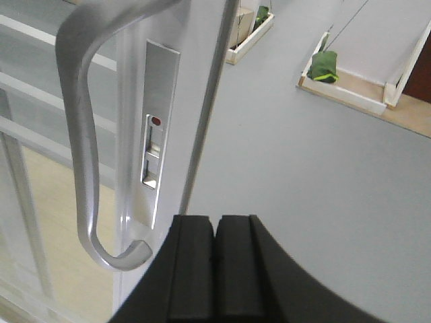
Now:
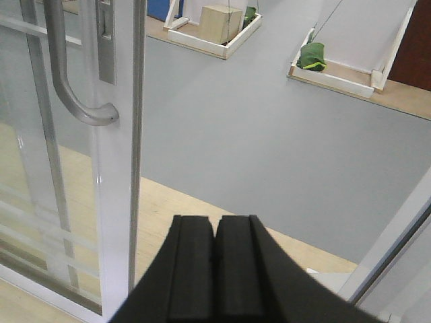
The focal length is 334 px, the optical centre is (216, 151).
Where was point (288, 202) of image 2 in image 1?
[289, 235]
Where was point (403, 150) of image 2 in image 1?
[413, 177]
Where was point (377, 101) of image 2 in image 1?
[389, 119]
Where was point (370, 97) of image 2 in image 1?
[382, 114]
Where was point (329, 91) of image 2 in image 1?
[340, 105]
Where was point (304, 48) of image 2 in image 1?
[316, 56]
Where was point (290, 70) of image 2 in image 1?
[300, 80]
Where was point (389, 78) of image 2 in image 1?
[404, 92]
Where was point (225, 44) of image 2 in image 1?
[234, 47]
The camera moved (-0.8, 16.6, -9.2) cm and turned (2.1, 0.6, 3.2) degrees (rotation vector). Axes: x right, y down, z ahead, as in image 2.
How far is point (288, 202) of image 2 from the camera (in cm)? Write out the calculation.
Match in image 1: (289, 235)
Lens distortion: small
Corrected for the turn = (289, 235) rotated by (-2.1, -0.6, -3.2) degrees = (291, 244)
Shift in y = 244 - 202 = 42 px
Pixels from centre = 244 - 151 = 93 px
Depth = (focal length · move down - pixels from centre · move ahead) / shift = (334 · 16.6 - 93 · (-9.2)) / 42 = (5544.4 - (-855.6)) / 42 = 6400 / 42 = 152.4 cm
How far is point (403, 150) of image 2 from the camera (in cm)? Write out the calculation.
Match in image 1: (413, 177)
Lens distortion: small
Corrected for the turn = (413, 177) rotated by (-2.1, -0.6, -3.2) degrees = (410, 178)
Shift in y = 178 - 150 = 28 px
Pixels from centre = 178 - 151 = 27 px
Depth = (focal length · move down - pixels from centre · move ahead) / shift = (334 · 16.6 - 27 · (-9.2)) / 28 = (5544.4 - (-248.4)) / 28 = 5792.8 / 28 = 206.9 cm
